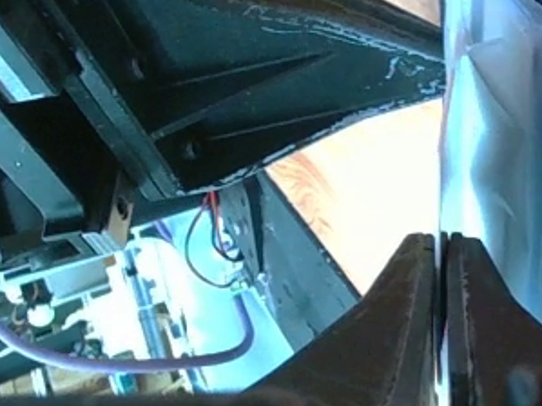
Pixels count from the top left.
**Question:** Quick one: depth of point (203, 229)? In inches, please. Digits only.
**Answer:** 25.1

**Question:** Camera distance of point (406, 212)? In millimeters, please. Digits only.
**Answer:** 281

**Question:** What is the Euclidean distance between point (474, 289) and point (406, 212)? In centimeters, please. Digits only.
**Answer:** 17.7

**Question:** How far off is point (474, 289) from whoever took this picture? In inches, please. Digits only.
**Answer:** 4.2

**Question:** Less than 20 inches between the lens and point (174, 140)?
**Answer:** Yep.

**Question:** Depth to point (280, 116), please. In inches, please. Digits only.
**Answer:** 8.1

